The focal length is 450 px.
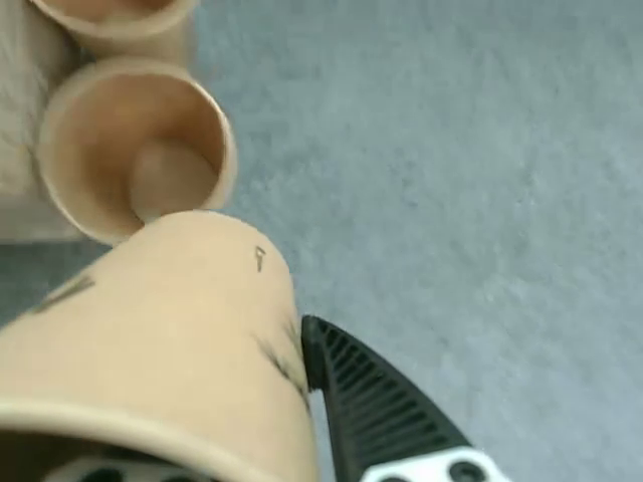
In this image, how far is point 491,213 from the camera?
0.31 metres

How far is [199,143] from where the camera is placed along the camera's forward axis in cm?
25.9

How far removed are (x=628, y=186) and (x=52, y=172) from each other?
1.187 ft

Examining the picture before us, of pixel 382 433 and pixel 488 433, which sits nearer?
pixel 382 433

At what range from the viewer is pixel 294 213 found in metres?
0.28

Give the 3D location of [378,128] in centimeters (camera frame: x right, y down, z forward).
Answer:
(3.0, -7.5, 29.8)

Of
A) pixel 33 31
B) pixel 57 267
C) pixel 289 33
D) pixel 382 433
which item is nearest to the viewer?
pixel 382 433

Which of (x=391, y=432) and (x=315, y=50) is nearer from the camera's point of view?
(x=391, y=432)

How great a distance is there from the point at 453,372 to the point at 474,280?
62mm

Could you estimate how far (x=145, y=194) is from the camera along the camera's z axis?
26.5cm

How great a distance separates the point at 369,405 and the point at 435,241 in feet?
0.72

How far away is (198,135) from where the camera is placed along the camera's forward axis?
24.7cm

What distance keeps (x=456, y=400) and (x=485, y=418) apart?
0.94 inches

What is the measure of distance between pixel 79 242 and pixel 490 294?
0.26 m

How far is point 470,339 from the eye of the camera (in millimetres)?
303

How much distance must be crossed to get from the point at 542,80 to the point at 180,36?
0.25m

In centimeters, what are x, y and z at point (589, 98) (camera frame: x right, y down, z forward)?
(18.7, -10.4, 33.1)

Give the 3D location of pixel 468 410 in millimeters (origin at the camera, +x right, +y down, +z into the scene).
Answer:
(89, 111, 299)

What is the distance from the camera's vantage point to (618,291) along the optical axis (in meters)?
0.33

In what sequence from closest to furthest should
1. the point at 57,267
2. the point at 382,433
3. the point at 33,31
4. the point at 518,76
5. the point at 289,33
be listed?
the point at 382,433 < the point at 33,31 < the point at 57,267 < the point at 289,33 < the point at 518,76

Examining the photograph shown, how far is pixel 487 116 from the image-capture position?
0.31 m

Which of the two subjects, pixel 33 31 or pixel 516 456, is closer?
pixel 33 31

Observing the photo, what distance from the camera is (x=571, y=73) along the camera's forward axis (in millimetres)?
329
